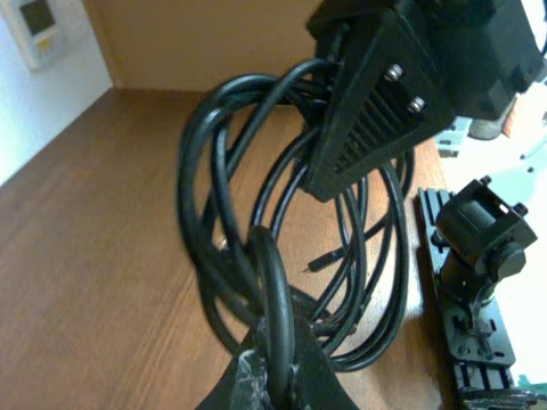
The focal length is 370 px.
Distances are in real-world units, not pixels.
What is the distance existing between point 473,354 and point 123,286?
0.44 metres

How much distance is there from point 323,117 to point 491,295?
382mm

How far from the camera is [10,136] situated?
0.70 metres

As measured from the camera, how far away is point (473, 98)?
16.0 cm

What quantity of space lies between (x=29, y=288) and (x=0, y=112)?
36.0cm

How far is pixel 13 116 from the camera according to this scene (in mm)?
707

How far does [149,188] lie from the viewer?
67.5cm

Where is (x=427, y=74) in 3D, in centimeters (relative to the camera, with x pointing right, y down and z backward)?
(6.9, -5.8, -16.2)

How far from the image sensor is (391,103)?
170 mm

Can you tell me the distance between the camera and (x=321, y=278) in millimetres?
512

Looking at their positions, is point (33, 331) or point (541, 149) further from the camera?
point (33, 331)

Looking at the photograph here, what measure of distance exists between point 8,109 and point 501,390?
2.860 feet

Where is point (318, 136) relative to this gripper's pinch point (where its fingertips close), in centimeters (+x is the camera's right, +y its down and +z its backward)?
(1.8, -6.6, -7.5)

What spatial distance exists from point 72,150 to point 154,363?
0.53 m

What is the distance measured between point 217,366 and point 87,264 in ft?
0.85

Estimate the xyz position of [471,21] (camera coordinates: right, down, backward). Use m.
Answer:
(0.078, -0.073, -0.142)

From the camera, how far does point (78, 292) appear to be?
512 mm

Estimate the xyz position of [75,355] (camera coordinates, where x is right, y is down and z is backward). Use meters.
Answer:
(-0.233, 0.179, -0.443)

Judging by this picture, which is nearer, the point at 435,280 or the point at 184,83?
the point at 435,280

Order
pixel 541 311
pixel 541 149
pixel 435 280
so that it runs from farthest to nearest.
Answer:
1. pixel 541 311
2. pixel 435 280
3. pixel 541 149

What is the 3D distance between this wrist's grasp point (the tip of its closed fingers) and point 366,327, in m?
0.39

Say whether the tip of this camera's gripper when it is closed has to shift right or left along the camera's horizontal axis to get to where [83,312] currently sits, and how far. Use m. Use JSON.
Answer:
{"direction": "left", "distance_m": 0.248}

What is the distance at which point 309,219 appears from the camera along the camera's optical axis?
0.60 m

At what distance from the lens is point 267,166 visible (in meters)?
0.71

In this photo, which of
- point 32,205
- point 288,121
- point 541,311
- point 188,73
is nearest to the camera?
point 32,205

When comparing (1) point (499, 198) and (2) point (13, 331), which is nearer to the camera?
(1) point (499, 198)

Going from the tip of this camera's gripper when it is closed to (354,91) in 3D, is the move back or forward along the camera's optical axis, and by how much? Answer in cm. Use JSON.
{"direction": "forward", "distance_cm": 6.3}
